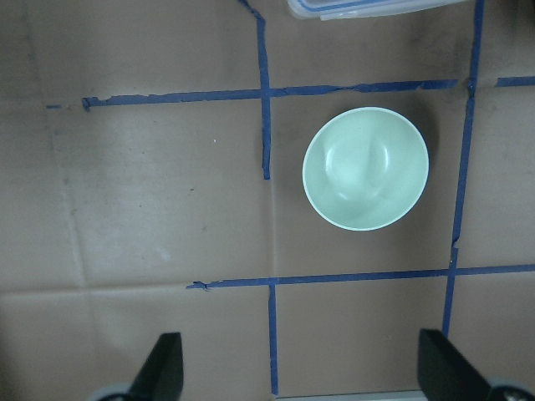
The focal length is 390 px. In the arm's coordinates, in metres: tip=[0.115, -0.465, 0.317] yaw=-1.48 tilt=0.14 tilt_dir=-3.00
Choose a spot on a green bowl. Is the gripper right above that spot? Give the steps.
Green bowl: at (366, 160)
Going straight down, the gripper lands at: (278, 188)
Offset right in the picture: about 0.105 m
Offset up in the picture: about 0.033 m
Picture right, in the arm's axes = (cos(yaw), sin(yaw)) = (cos(-1.48), sin(-1.48)) = (0.091, -0.996)
Picture up, in the arm's axes = (-sin(yaw), cos(yaw)) = (0.996, 0.091)
Move = offset right * picture right + offset up * picture up = 0.105 * (0.091, -0.996) + 0.033 * (0.996, 0.091) = (0.042, -0.102) m
Goal = tip + move = (0.115, -0.465) + (0.042, -0.102) = (0.157, -0.567) m
Distance to move = sqrt(0.042^2 + (-0.102)^2) = 0.110 m
Lined up (within 0.02 m)? 0.110 >= 0.02, so no
